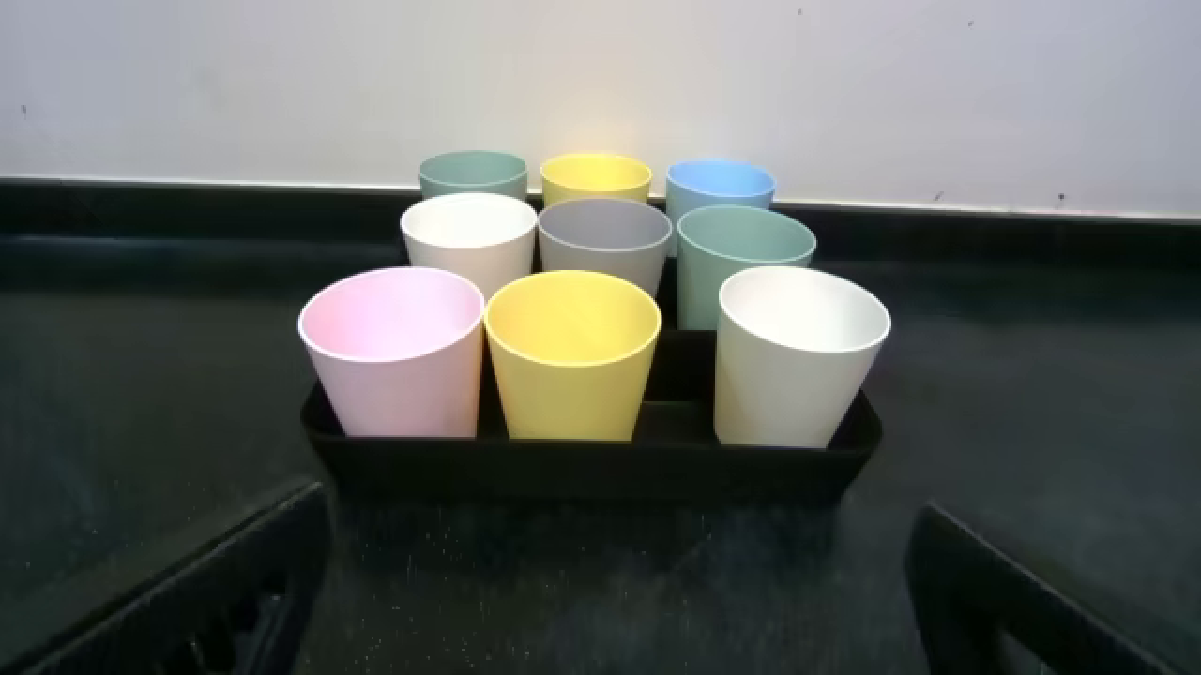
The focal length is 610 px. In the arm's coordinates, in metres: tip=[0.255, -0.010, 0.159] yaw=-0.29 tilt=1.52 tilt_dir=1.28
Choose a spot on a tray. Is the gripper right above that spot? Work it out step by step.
Tray: at (668, 467)
Going straight down, the gripper lands: below the picture
Gap right in the picture ≈ 0.031 m
Gap up in the picture ≈ 0.138 m
Picture right, in the arm's axes = (cos(yaw), sin(yaw)) = (cos(-0.29), sin(-0.29)) = (0.958, -0.286)
Picture up, in the arm's axes = (-sin(yaw), cos(yaw)) = (0.286, 0.958)
Move = gap right × picture right + gap up × picture up = 0.031 × (0.958, -0.286) + 0.138 × (0.286, 0.958) = (0.069, 0.123) m
Goal = tip + move = (0.255, -0.010) + (0.069, 0.123) = (0.324, 0.113) m
Length of the move = √(0.069² + 0.123²) = 0.141 m
Lined up (within 0.02 m)? 0.141 ≥ 0.02, so no
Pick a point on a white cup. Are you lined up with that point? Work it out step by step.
White cup: at (802, 325)
Going straight down, the gripper lands: below the picture
Gap right in the picture ≈ 0.094 m
Gap up in the picture ≈ 0.201 m
Picture right, in the arm's axes = (cos(yaw), sin(yaw)) = (cos(-0.29), sin(-0.29)) = (0.958, -0.286)
Picture up, in the arm's axes = (-sin(yaw), cos(yaw)) = (0.286, 0.958)
Move = gap right × picture right + gap up × picture up = 0.094 × (0.958, -0.286) + 0.201 × (0.286, 0.958) = (0.148, 0.166) m
Goal = tip + move = (0.255, -0.010) + (0.148, 0.166) = (0.403, 0.156) m
Length of the move = √(0.148² + 0.166²) = 0.222 m
Lined up (within 0.02 m)? 0.222 ≥ 0.02, so no
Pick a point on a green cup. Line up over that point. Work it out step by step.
Green cup: at (736, 237)
Going straight down, the gripper lands: below the picture
Gap right in the picture ≈ 0.073 m
Gap up in the picture ≈ 0.287 m
Picture right, in the arm's axes = (cos(yaw), sin(yaw)) = (cos(-0.29), sin(-0.29)) = (0.958, -0.286)
Picture up, in the arm's axes = (-sin(yaw), cos(yaw)) = (0.286, 0.958)
Move = gap right × picture right + gap up × picture up = 0.073 × (0.958, -0.286) + 0.287 × (0.286, 0.958) = (0.152, 0.254) m
Goal = tip + move = (0.255, -0.010) + (0.152, 0.254) = (0.407, 0.244) m
Length of the move = √(0.152² + 0.254²) = 0.296 m
Lined up already (within 0.02 m)? 0.296 ≥ 0.02, so no
